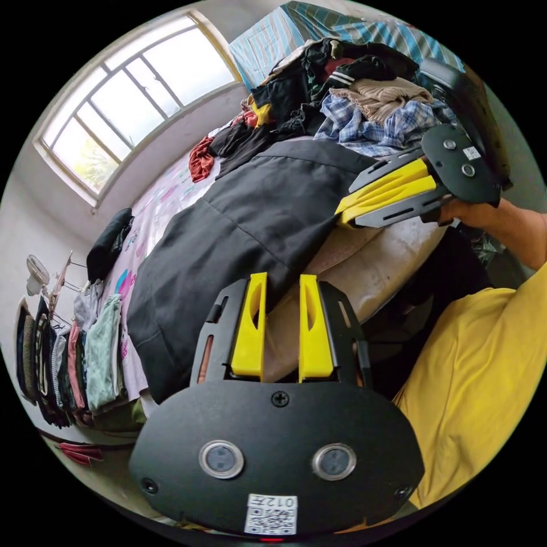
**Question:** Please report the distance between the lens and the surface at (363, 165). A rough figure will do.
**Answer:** 0.26 meters.

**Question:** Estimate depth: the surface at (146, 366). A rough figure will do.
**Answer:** 0.24 meters.

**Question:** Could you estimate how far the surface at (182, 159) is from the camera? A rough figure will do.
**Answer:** 1.45 meters.

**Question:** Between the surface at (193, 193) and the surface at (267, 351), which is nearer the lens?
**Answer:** The surface at (267, 351).

